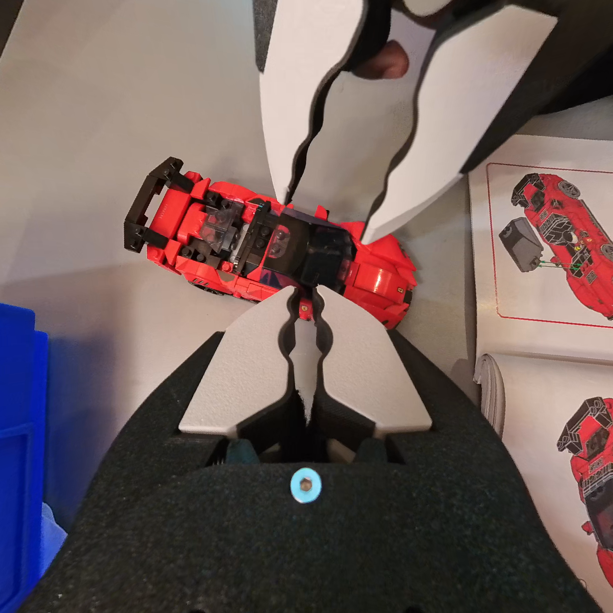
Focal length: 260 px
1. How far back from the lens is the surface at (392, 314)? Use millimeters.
It's 154 mm away.
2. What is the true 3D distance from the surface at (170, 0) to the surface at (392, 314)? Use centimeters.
Looks like 35.5 cm.
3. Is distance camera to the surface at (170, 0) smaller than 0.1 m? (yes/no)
no
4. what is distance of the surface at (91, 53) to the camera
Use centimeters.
The surface at (91, 53) sits about 23.1 cm away.
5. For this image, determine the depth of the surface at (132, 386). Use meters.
Its depth is about 0.173 m.
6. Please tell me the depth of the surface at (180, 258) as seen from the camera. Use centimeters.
Depth: 15.8 cm.
